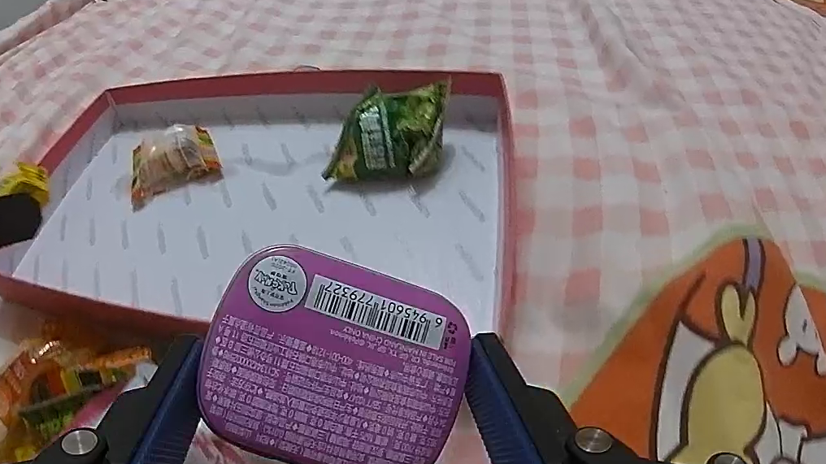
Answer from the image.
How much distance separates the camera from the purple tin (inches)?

4.0

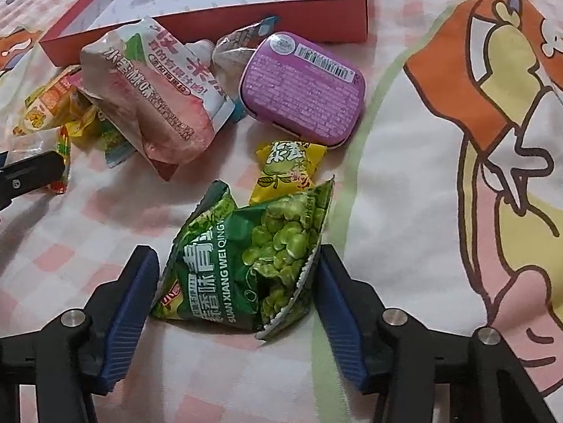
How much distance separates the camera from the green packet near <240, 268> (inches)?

4.0

